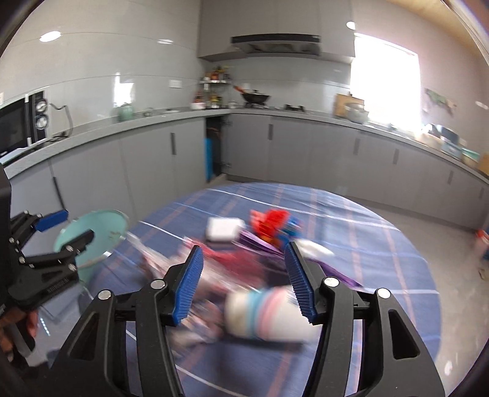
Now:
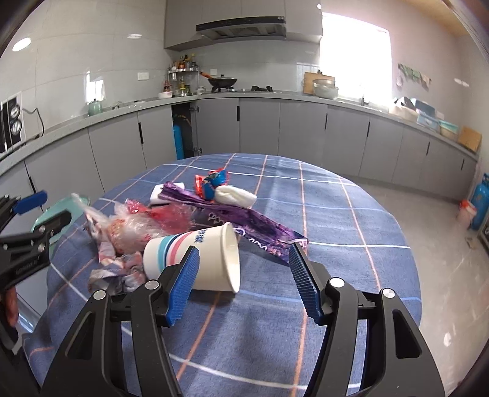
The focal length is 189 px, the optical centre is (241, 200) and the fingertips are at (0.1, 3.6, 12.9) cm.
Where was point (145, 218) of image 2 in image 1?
[211, 263]
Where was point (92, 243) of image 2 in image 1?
[144, 280]
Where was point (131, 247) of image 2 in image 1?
[204, 297]
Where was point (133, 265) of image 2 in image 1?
[213, 321]
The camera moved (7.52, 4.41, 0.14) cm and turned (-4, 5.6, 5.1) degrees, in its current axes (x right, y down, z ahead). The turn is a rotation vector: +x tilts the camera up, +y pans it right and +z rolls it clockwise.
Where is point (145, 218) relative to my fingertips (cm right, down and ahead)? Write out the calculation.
Same point in image 1: (211, 263)
Lens distortion: too large to triangulate
Depth ≈ 21.4 cm
Right of the camera ≈ -12.0 cm
Down from the camera ≈ 2.3 cm
Offset = (right, down, depth) - fingertips = (-12.0, 2.3, 21.4) - (0.1, 3.6, 12.9) = (-12.1, -1.3, 8.5) cm
Between the fingers? no
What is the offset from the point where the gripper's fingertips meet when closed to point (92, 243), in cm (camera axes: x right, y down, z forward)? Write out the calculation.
Same point in image 1: (144, 280)
Lens distortion: too large to triangulate
Depth ≈ 21.5 cm
Right of the camera ≈ -22.6 cm
Down from the camera ≈ 6.6 cm
Offset = (right, down, depth) - fingertips = (-22.6, 6.6, 21.5) - (0.1, 3.6, 12.9) = (-22.7, 3.0, 8.6) cm
Between the fingers? no
